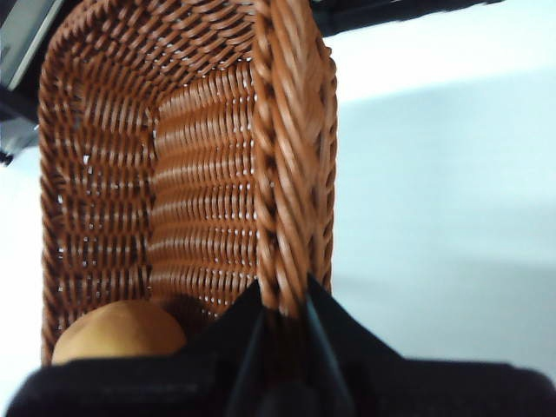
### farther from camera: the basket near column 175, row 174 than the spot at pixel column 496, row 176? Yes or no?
no

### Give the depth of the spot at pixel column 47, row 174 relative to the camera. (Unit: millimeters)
I'd estimate 227 millimeters.

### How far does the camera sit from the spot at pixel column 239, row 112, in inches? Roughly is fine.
It's roughly 8 inches from the lens.

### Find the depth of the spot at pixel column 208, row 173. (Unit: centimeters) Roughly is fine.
Around 22 centimeters.

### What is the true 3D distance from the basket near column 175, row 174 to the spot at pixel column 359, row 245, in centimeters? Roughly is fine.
About 17 centimeters.

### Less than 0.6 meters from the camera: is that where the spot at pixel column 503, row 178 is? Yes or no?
yes

